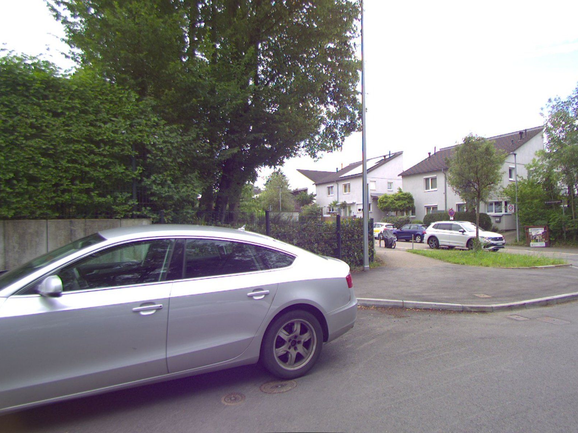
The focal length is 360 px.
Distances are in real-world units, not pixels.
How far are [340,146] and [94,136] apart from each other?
380 inches

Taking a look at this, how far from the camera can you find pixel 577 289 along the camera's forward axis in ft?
23.7

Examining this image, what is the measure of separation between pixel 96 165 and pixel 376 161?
42.2 meters

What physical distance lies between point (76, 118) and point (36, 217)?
1.88m

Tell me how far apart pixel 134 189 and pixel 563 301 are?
8.80 meters

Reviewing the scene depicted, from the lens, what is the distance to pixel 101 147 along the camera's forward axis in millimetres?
6229

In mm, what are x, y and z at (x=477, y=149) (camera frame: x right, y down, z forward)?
(8407, -2867, 15495)

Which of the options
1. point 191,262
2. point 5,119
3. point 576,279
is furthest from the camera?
point 576,279

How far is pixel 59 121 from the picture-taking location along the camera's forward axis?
5.88 meters

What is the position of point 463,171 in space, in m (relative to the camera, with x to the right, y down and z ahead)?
(7.97, -1.99, 15.86)

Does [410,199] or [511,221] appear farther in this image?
[410,199]

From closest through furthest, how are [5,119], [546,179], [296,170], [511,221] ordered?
[5,119]
[546,179]
[511,221]
[296,170]

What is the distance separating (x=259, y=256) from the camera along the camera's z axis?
3304mm

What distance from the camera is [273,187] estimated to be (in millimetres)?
57951

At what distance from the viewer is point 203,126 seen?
24.0 feet

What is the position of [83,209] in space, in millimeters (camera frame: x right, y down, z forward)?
(-3637, -124, 6512)

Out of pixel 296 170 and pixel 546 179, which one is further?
pixel 296 170

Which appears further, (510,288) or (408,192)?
(408,192)

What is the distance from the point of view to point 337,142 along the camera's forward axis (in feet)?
46.9

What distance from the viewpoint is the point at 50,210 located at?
663 cm

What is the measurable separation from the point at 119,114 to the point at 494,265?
439 inches

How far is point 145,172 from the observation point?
785 cm

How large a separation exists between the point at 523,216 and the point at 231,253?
86.4ft
